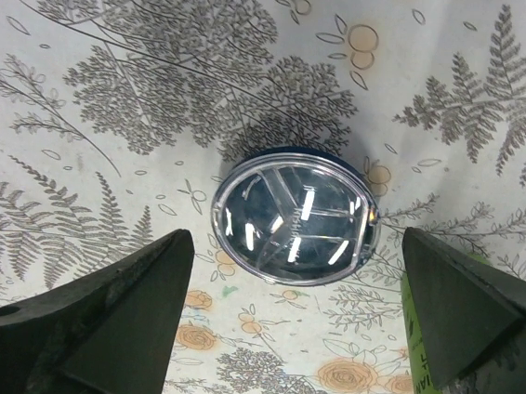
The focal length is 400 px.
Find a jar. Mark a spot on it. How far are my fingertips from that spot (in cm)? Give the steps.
Where the fingertips would meet: pixel (297, 236), depth ≈ 14.9 cm
Jar: pixel (294, 216), depth ≈ 17.9 cm
Forward = object depth − fingertip depth = 17.9 − 14.9 = 3.0 cm
Right of the fingertips ≈ -0.2 cm
Down from the fingertips ≈ -0.5 cm
Straight-line distance = √(forward² + right² + down²) = √(3.0² + (-0.2)² + (-0.5)²) = 3.0 cm
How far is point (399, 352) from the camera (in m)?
0.252
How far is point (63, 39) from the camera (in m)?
0.158
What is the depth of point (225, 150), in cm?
18.0
